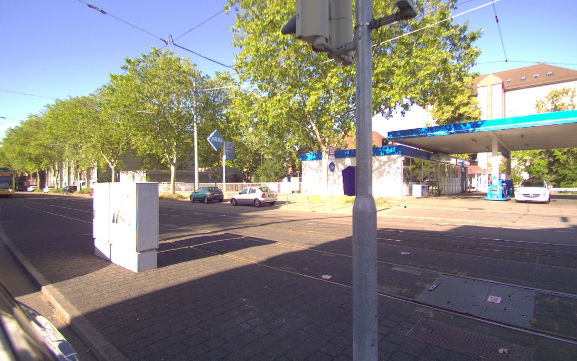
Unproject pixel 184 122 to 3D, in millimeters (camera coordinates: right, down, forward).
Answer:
(-12201, -6835, 36875)

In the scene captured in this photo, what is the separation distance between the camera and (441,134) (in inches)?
815

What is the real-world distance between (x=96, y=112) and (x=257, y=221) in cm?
4163

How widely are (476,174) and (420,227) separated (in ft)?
153

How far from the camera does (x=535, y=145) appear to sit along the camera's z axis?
26854 millimetres

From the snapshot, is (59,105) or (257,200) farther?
(59,105)

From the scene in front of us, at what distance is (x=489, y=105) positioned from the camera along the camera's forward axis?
4941 centimetres

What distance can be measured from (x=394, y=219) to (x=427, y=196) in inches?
482

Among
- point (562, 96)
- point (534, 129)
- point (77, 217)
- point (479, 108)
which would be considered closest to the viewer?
point (77, 217)

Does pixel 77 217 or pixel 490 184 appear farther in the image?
pixel 490 184

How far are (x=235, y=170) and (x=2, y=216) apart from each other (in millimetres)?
44127

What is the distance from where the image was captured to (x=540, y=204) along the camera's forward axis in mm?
17876

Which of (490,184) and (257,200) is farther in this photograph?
(490,184)

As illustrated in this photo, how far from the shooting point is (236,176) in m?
55.2

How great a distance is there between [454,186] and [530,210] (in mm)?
21951

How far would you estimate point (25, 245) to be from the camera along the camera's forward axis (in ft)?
23.2

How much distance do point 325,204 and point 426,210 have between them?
6.72m

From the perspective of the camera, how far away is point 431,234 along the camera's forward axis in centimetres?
787

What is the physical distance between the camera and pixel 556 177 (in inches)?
1621

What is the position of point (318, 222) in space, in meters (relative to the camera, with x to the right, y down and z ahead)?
(1.20, 1.48, 10.61)

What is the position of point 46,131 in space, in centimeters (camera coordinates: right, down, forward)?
(-4824, -940, 6075)

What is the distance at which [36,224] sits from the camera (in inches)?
431

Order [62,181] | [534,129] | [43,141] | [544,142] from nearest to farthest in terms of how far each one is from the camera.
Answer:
[534,129]
[544,142]
[43,141]
[62,181]
